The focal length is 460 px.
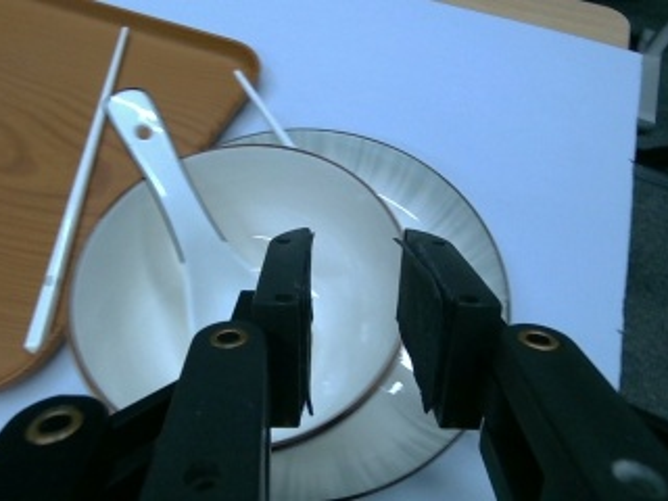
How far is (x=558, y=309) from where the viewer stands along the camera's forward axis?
23.0cm

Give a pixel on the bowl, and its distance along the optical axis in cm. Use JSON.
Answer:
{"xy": [335, 197], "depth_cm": 18.1}

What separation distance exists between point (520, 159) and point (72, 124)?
11.05 inches

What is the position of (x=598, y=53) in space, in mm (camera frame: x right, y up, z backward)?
(197, 147, -344)

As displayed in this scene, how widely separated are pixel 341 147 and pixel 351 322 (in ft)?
0.343

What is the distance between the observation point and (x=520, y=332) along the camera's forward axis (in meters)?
0.073

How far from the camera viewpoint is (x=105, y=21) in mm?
332

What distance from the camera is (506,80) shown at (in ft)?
1.056

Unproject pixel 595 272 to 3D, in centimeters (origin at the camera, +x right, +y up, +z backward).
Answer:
(13.7, -1.2, -24.3)

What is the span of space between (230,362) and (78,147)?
0.259 metres

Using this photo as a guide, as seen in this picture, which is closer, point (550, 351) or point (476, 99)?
point (550, 351)

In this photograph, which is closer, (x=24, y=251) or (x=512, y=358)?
(x=512, y=358)

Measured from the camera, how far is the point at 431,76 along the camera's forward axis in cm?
32.0

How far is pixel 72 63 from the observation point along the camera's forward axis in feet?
1.013

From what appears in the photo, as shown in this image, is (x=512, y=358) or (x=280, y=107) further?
(x=280, y=107)

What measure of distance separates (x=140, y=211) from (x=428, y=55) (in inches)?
9.91

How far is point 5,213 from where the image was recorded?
0.790 ft

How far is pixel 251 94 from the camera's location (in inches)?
11.47
